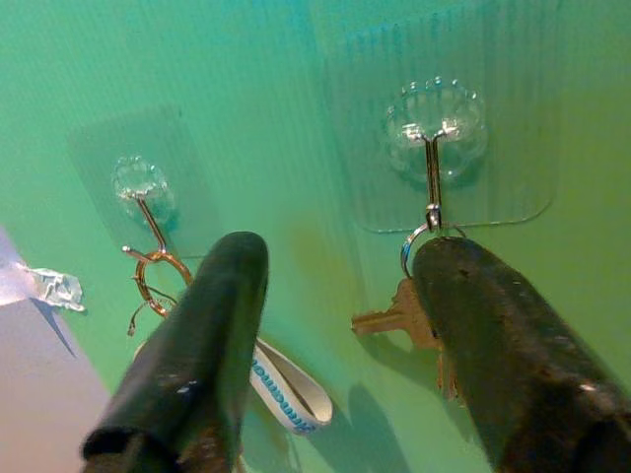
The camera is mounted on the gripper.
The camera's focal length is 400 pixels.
measured depth of the brass key located at <394, 317>: 5.2 inches
measured depth of the point at <245, 278>: 3.4 inches
measured depth of the point at <595, 298>: 4.5 inches
